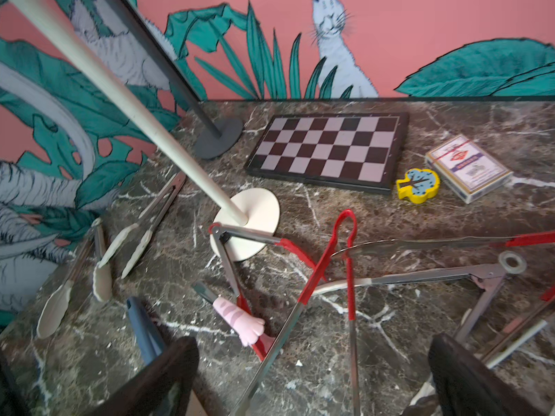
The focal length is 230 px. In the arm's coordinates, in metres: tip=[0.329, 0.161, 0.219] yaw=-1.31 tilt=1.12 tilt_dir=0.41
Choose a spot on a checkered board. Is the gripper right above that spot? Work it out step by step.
Checkered board: pixel (339, 150)
Going straight down, the gripper lands at: (367, 379)
Gap right in the image ~ -0.001 m
Gap up in the image ~ 0.299 m
Image right, in the arm's axes = (cos(yaw), sin(yaw)) = (cos(-1.31), sin(-1.31)) = (0.258, -0.966)
Image up, in the arm's axes = (-sin(yaw), cos(yaw)) = (0.966, 0.258)
Move = gap right * image right + gap up * image up = -0.001 * (0.258, -0.966) + 0.299 * (0.966, 0.258) = (0.289, 0.078) m
Goal = tip + move = (0.329, 0.161) + (0.289, 0.078) = (0.618, 0.239) m
Length of the move = sqrt(0.289**2 + 0.078**2) = 0.299 m
Lined up (within 0.02 m)? 0.299 >= 0.02, so no
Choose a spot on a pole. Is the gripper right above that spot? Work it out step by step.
Pole: pixel (57, 31)
Going straight down, the gripper lands at: (367, 379)
Gap right in the image ~ -0.189 m
Gap up in the image ~ 0.210 m
Image right, in the arm's axes = (cos(yaw), sin(yaw)) = (cos(-1.31), sin(-1.31)) = (0.258, -0.966)
Image up, in the arm's axes = (-sin(yaw), cos(yaw)) = (0.966, 0.258)
Move = gap right * image right + gap up * image up = -0.189 * (0.258, -0.966) + 0.210 * (0.966, 0.258) = (0.154, 0.237) m
Goal = tip + move = (0.329, 0.161) + (0.154, 0.237) = (0.483, 0.398) m
Length of the move = sqrt(0.154**2 + 0.237**2) = 0.283 m
Lined up (within 0.02 m)? 0.283 >= 0.02, so no
